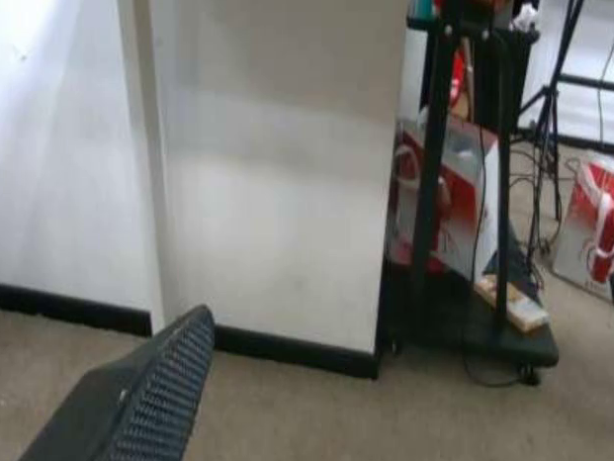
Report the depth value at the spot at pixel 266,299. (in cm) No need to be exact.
It's about 103 cm away.
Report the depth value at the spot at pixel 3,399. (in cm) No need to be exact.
It's about 97 cm away.
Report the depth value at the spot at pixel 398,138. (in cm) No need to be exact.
It's about 112 cm away.
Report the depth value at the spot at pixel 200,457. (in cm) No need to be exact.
It's about 86 cm away.
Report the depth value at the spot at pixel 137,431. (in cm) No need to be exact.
It's about 9 cm away.
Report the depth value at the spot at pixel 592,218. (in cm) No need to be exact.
It's about 135 cm away.
